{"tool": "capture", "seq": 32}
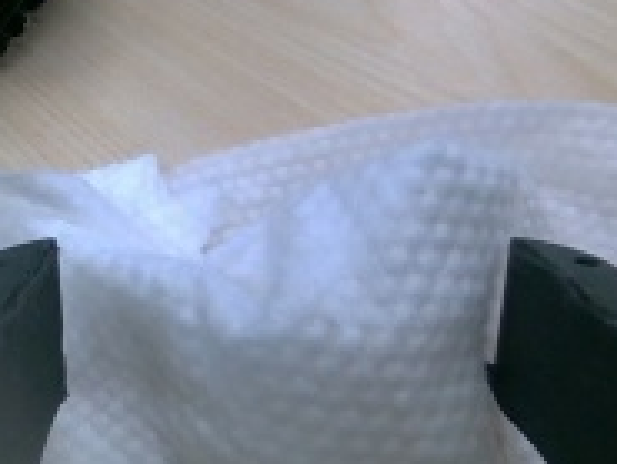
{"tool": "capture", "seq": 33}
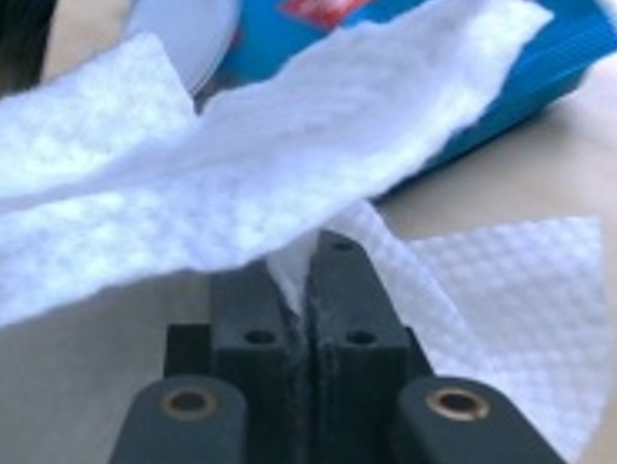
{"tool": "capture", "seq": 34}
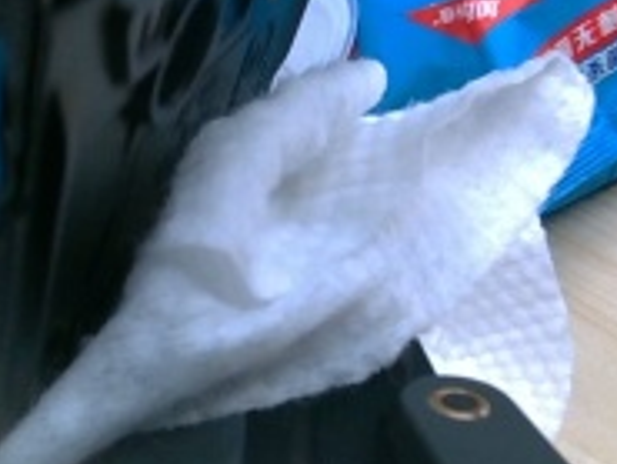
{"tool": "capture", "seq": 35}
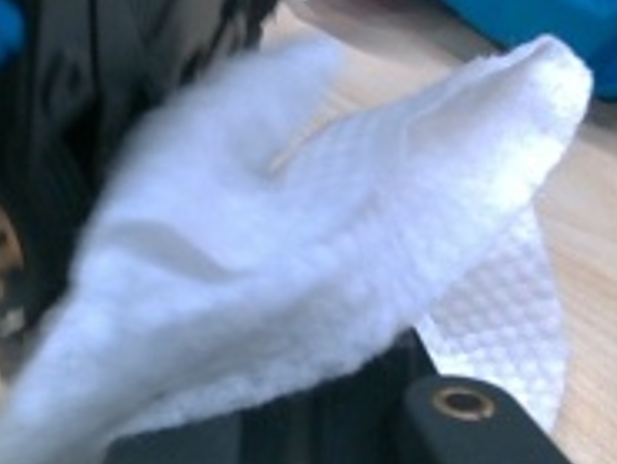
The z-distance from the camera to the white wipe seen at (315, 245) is 7.9 centimeters.
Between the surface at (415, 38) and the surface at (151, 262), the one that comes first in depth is the surface at (151, 262).
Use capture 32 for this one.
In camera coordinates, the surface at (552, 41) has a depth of 18.7 centimeters.
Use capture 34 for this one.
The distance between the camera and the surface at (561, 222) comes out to 23.5 centimeters.
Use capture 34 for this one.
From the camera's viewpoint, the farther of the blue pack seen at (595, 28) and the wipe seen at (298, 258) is the blue pack.
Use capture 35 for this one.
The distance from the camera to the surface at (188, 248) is 7.2 centimeters.
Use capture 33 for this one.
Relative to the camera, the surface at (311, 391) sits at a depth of 8.2 centimeters.
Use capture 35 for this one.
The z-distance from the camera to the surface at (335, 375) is 7.8 centimeters.
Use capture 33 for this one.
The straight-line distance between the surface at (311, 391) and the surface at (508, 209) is 18.3 centimeters.
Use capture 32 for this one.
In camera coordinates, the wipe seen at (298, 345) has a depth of 9.5 centimeters.
